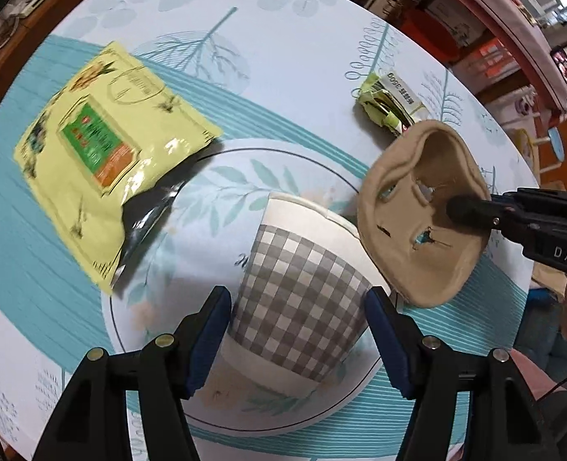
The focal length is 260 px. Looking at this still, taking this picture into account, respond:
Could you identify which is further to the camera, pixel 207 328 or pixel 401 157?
pixel 401 157

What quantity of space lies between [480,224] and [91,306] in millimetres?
263

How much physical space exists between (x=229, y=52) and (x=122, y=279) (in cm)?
17.2

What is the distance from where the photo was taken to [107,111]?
0.372ft

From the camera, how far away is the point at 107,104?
0.114 metres

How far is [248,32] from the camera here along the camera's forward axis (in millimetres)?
156

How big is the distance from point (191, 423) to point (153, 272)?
0.363 feet

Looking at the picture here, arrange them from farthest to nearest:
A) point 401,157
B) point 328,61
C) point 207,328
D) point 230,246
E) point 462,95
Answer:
point 462,95
point 328,61
point 230,246
point 401,157
point 207,328

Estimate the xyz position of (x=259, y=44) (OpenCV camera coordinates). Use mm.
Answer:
(-20, -142, 157)

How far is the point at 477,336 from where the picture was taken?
19.6 centimetres

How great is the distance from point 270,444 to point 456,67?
194.3 cm

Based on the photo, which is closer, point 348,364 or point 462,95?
point 348,364

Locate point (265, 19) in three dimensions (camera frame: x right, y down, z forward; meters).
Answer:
(-0.018, -0.177, 0.160)

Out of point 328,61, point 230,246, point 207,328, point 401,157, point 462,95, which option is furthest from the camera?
point 462,95

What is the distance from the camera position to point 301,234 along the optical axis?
124 mm

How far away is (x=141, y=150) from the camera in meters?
0.115

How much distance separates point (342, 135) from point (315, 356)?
14.2 centimetres

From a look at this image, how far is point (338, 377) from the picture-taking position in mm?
158

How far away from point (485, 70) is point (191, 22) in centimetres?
198.8

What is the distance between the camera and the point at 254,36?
15.7cm

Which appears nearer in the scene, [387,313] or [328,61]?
[387,313]

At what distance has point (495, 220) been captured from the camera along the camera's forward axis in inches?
4.98

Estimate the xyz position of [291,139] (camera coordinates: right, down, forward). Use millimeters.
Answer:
(5, -59, 159)
